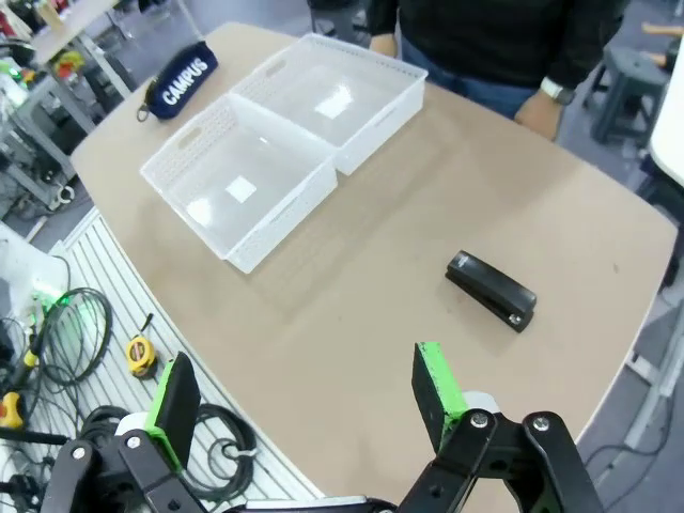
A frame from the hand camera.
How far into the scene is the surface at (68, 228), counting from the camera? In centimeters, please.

200.7cm.

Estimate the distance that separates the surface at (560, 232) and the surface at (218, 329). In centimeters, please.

49.0cm.

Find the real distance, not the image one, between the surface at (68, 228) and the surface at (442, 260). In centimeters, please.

241.1cm.

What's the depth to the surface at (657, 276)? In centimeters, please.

41.1cm.

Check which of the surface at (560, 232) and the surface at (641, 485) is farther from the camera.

The surface at (641, 485).

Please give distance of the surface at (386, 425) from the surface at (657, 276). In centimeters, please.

42.4cm.

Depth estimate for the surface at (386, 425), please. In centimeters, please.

41.3cm.

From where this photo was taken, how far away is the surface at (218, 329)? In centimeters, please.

51.0cm.

